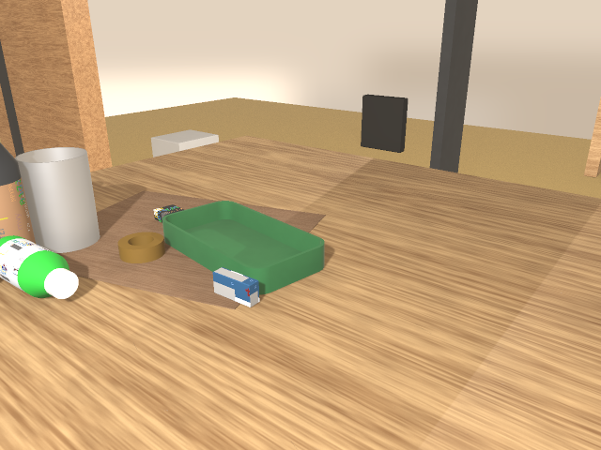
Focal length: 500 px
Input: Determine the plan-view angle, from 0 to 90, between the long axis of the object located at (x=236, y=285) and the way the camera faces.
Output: 54°
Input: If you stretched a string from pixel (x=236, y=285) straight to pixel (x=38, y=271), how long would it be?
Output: 20 centimeters
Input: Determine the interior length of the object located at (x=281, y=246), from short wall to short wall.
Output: 21 centimeters
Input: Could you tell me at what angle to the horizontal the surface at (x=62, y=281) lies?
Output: 90°
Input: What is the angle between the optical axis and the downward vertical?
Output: 68°
